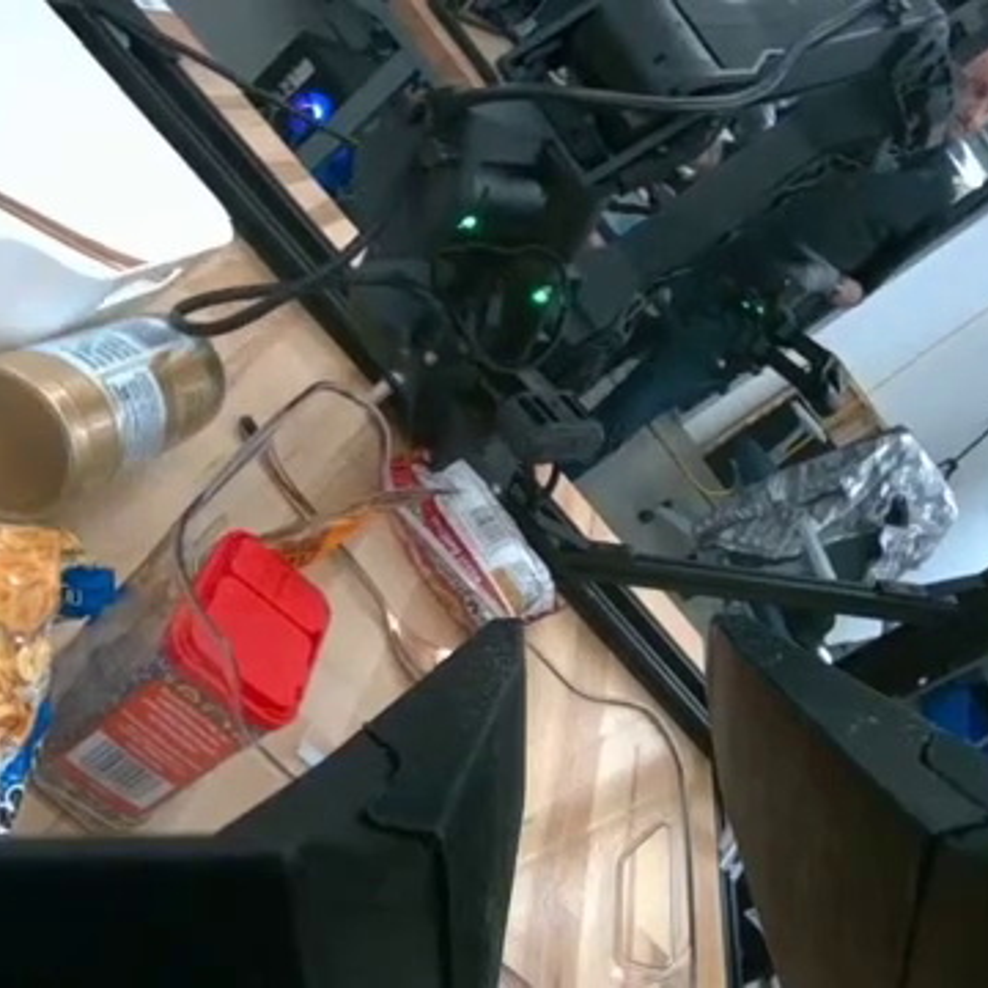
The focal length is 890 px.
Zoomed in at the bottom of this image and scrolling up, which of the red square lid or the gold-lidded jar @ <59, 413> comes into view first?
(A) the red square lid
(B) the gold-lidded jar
(A)
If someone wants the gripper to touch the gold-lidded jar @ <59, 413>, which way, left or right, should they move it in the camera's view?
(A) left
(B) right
(A)
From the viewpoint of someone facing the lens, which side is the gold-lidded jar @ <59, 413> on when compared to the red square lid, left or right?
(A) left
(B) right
(B)
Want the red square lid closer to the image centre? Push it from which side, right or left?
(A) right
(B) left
(B)
